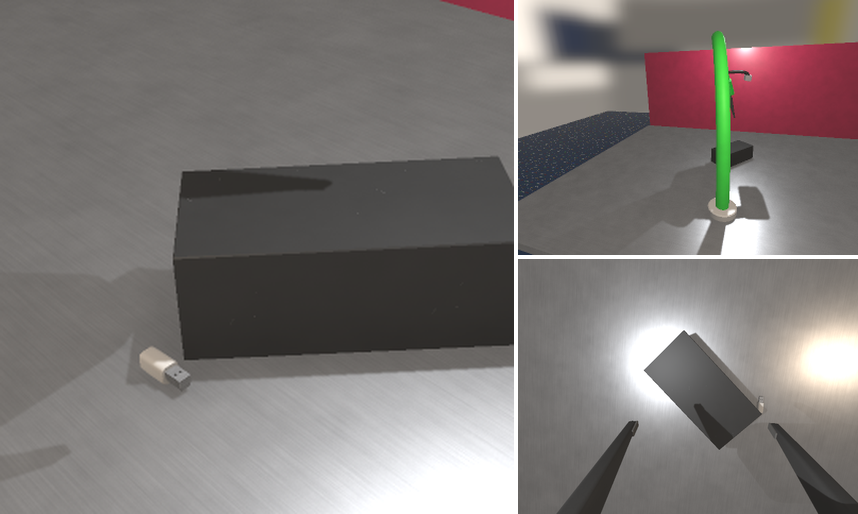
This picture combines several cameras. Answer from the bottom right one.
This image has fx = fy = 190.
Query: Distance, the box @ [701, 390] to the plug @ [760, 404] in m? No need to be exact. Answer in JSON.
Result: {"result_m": 0.13}
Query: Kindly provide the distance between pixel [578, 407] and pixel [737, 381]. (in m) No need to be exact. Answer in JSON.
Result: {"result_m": 0.34}
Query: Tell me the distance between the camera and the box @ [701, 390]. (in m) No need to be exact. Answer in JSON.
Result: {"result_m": 0.31}
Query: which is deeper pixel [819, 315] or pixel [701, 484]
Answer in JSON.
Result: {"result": "pixel [701, 484]"}
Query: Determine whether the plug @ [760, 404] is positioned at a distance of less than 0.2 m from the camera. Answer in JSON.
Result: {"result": false}
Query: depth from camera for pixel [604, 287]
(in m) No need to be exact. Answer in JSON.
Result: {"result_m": 0.37}
